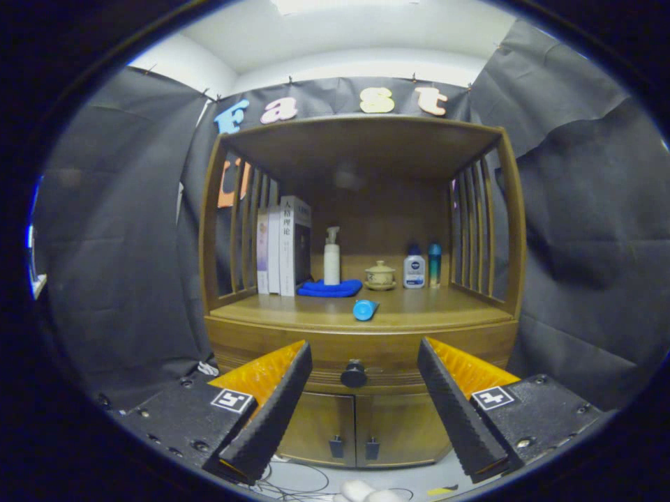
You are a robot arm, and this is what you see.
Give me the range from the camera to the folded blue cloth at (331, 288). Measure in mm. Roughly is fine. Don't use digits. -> Five hundred sixteen millimetres.
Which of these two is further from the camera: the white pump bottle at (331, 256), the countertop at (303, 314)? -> The white pump bottle.
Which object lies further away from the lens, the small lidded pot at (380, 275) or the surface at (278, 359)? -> The small lidded pot at (380, 275).
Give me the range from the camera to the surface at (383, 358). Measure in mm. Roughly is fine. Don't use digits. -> Two hundred eighty-nine millimetres.
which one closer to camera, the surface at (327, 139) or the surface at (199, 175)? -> The surface at (327, 139).
